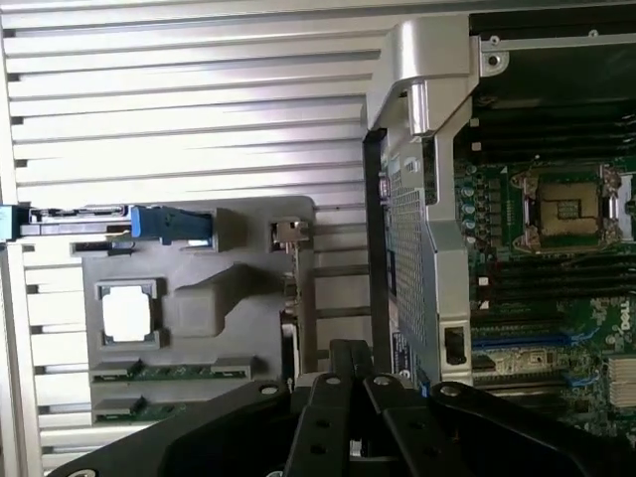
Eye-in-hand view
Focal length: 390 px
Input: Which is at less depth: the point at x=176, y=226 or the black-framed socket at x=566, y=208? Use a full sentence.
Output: Of the two, the point at x=176, y=226 and the black-framed socket at x=566, y=208, the one nearest the camera is the point at x=176, y=226.
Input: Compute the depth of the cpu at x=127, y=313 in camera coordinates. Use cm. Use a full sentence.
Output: From the lens, the cpu at x=127, y=313 is about 34.9 centimetres away.
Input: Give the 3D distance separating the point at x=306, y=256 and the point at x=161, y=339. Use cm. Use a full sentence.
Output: Taking depth into account, the point at x=306, y=256 and the point at x=161, y=339 are 15.2 centimetres apart.
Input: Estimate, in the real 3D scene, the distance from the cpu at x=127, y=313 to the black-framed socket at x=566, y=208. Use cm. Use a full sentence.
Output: The segment joining the cpu at x=127, y=313 and the black-framed socket at x=566, y=208 has a length of 40.3 centimetres.
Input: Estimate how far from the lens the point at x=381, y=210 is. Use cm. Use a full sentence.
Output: The range from the camera to the point at x=381, y=210 is 34.5 centimetres.
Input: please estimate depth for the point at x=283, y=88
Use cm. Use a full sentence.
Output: The z-distance from the camera to the point at x=283, y=88 is 35.9 centimetres.
